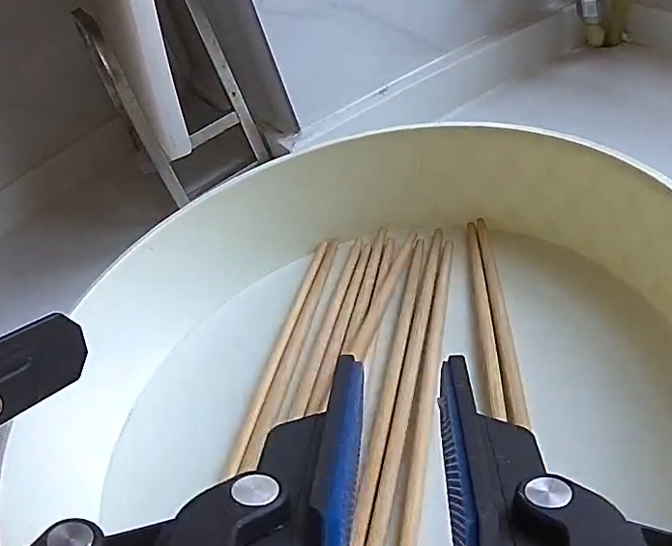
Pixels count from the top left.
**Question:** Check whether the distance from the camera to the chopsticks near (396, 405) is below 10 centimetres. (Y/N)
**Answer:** N.

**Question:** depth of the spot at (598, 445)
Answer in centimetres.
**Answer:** About 19.4 centimetres.

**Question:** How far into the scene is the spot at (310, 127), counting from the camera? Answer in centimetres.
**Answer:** About 41.0 centimetres.

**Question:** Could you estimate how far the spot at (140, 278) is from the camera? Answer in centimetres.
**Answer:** About 28.6 centimetres.

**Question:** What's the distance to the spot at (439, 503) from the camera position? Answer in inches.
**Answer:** About 7.8 inches.

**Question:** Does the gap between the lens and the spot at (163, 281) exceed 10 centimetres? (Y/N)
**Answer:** Y.

